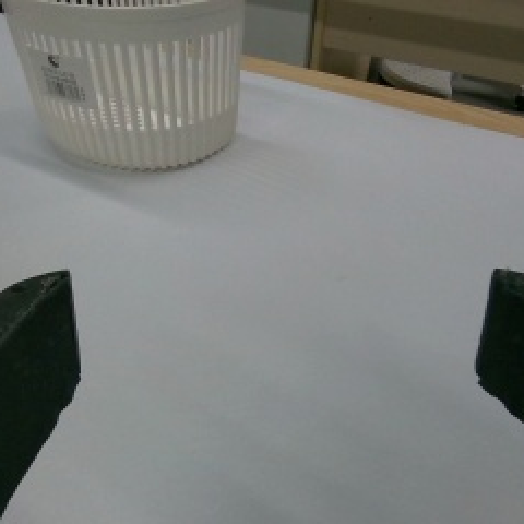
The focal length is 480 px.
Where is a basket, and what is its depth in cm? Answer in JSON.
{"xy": [129, 60], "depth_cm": 26.0}
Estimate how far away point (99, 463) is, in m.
0.166
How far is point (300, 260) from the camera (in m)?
0.249
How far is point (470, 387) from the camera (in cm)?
19.1
